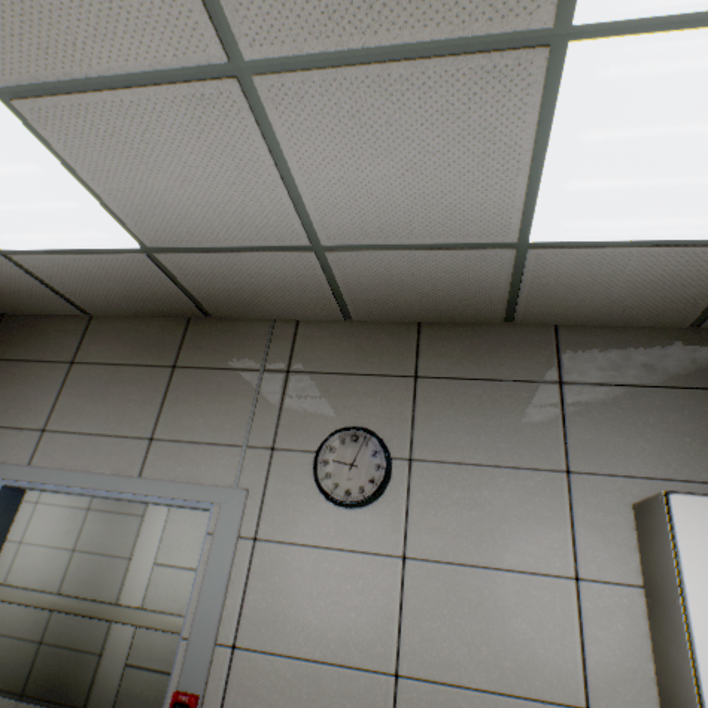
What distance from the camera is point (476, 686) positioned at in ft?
7.38

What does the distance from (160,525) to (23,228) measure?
4557mm

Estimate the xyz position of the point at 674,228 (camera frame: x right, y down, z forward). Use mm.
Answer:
(1351, -533, 1961)

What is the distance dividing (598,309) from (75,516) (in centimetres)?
670

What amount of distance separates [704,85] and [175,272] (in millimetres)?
2594

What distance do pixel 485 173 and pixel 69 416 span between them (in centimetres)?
303

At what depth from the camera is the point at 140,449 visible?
10.0ft

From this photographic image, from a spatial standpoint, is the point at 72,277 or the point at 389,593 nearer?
the point at 389,593

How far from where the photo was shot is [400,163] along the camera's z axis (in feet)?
5.95

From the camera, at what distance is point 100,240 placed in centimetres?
260

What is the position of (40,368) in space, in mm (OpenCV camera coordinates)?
(-2247, 93, 3464)

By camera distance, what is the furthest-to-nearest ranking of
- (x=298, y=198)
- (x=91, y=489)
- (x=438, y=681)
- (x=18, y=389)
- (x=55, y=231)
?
(x=18, y=389) > (x=91, y=489) > (x=55, y=231) > (x=438, y=681) > (x=298, y=198)

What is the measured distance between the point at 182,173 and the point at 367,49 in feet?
3.31

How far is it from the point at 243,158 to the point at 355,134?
1.62ft

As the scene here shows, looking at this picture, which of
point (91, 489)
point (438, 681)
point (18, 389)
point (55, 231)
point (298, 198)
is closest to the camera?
point (298, 198)

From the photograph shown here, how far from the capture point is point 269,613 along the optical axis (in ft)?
8.31

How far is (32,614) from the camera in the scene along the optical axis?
19.8 feet

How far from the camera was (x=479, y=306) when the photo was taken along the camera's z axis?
2.75 m

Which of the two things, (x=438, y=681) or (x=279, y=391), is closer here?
(x=438, y=681)

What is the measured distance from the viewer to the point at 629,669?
2.16 meters

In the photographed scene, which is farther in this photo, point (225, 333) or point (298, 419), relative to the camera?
point (225, 333)

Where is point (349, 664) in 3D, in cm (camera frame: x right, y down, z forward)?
(-2, 145, 238)

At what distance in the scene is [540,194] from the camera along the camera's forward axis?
1876mm
